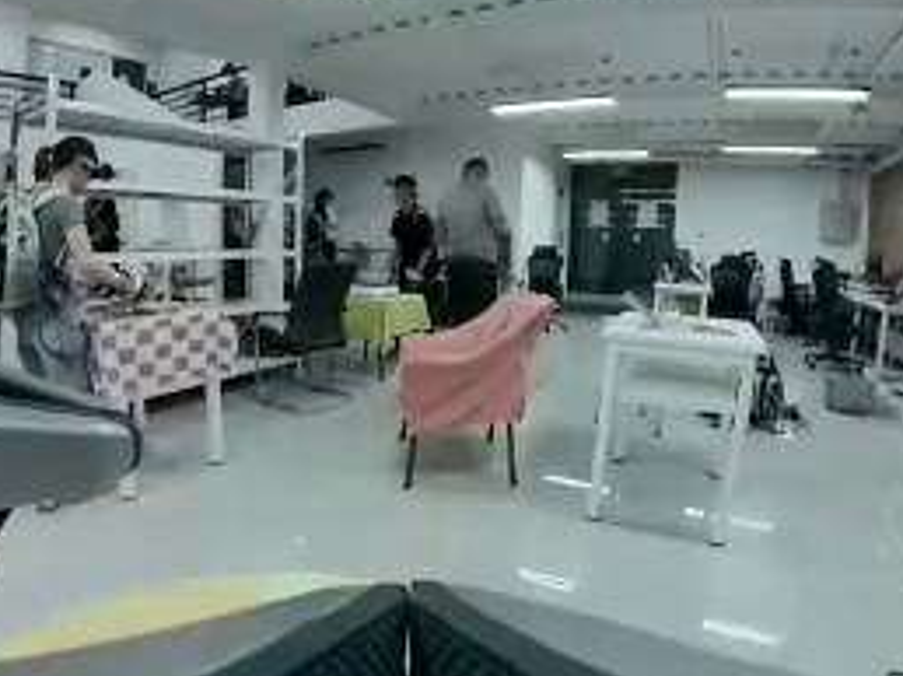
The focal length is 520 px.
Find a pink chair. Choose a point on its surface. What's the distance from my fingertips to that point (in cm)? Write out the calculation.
Where the fingertips would meet: pixel (381, 574), depth ~ 10.7 cm
Pink chair: pixel (474, 369), depth ~ 223.9 cm
Ahead = object depth - fingertip depth = 223.9 - 10.7 = 213.2 cm
Right of the fingertips ~ 26.7 cm
Down from the fingertips ~ 12.7 cm
Total distance = sqrt(ahead**2 + right**2 + down**2) = sqrt(213.2**2 + 26.7**2 + 12.7**2) = 215.2 cm
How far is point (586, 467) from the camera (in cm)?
256.6
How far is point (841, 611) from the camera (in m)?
1.339
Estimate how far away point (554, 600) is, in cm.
155.8
